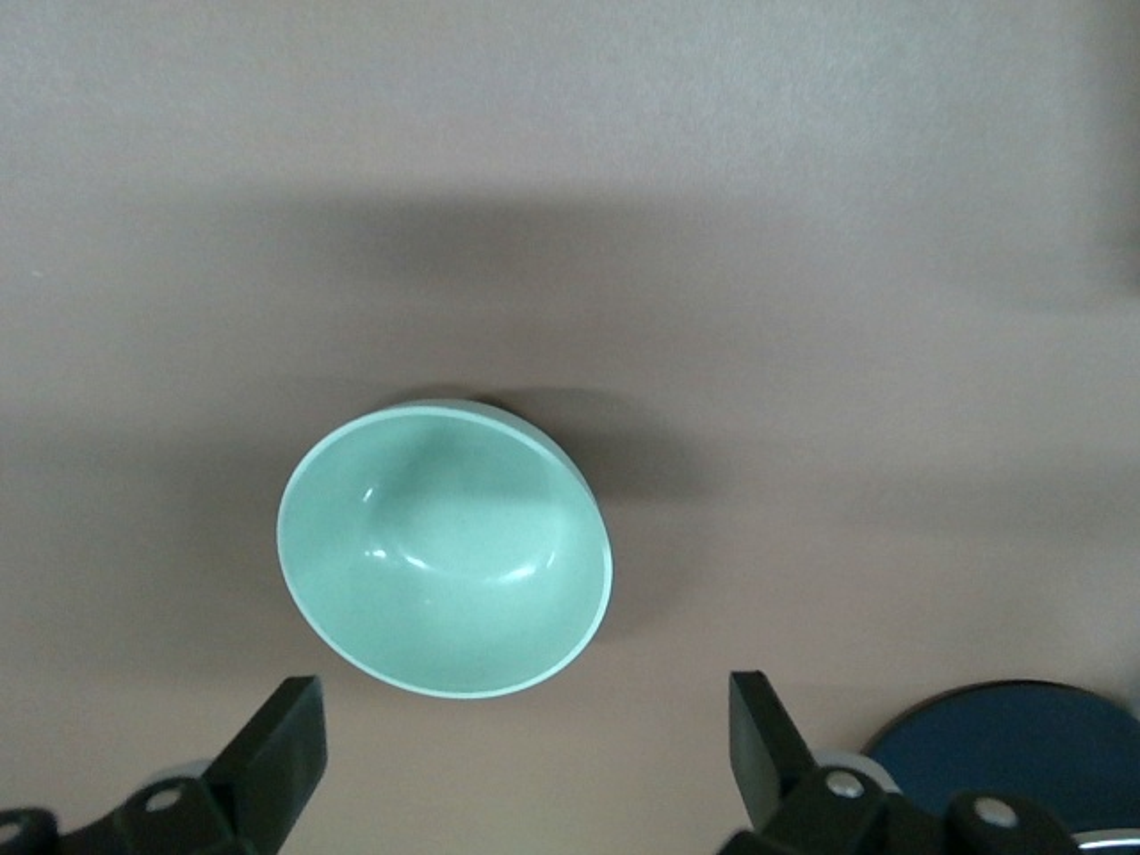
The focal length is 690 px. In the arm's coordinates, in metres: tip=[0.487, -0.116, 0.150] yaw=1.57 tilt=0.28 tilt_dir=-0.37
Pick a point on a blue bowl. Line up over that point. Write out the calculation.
Blue bowl: at (446, 544)
Spot straight below the gripper: (570, 485)
Gap right in the picture: about -0.063 m
Gap up in the picture: about -0.051 m
Picture right, in the arm's axes = (cos(yaw), sin(yaw)) = (cos(1.57), sin(1.57)) = (0.001, 1.000)
Picture up, in the arm's axes = (-sin(yaw), cos(yaw)) = (-1.000, 0.001)
Move = gap right * picture right + gap up * picture up = -0.063 * (0.001, 1.000) + (-0.051) * (-1.000, 0.001) = (0.051, -0.063) m
Target = tip + move = (0.487, -0.116) + (0.051, -0.063) = (0.538, -0.179) m
Distance to move = sqrt(0.051^2 + (-0.063)^2) = 0.081 m
Lined up before moving (within 0.02 m)? 0.081 >= 0.02, so no
